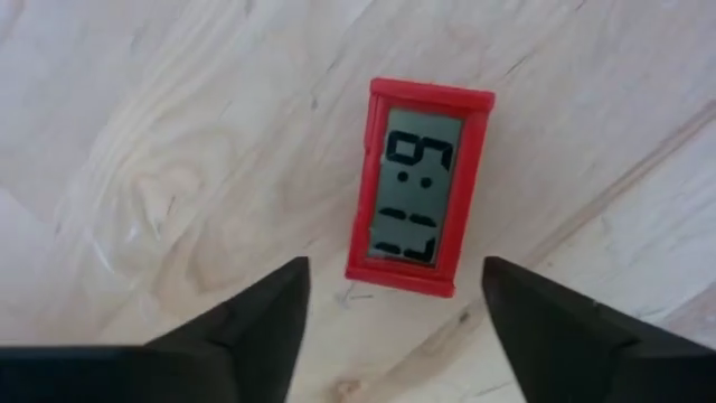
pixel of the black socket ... no black socket in this image
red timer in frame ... yes
